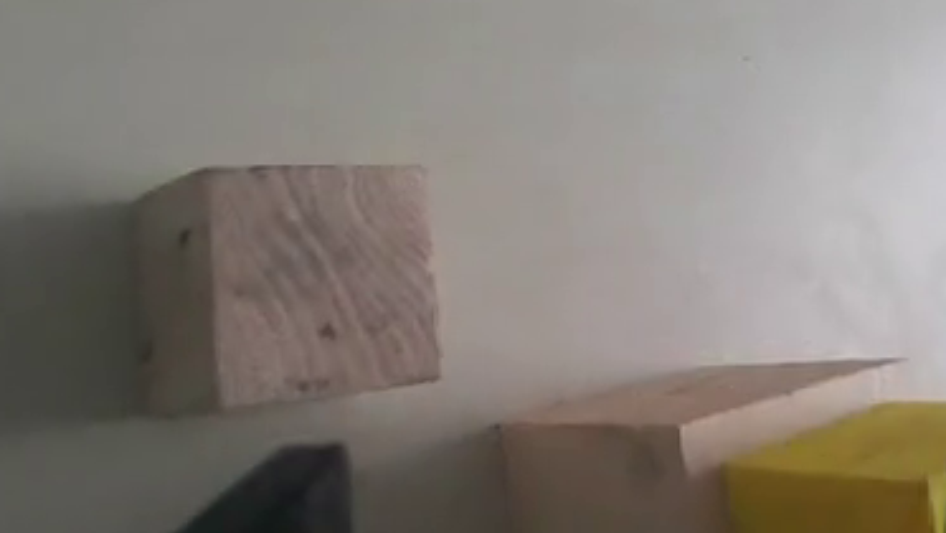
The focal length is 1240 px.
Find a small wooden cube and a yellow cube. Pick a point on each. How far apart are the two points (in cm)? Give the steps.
Small wooden cube: pixel (285, 277), depth: about 25.9 cm
Yellow cube: pixel (843, 519), depth: about 25.3 cm
Difference across the image: about 12.4 cm
Depth difference = 25.9 - 25.3 = 0.6 cm
Total distance = sqrt(difference across the image^2 + depth difference^2) = sqrt(12.4^2 + 0.6^2) = 12.4 cm
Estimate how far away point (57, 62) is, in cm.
28.7
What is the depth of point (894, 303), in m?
0.44
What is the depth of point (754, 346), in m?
0.40
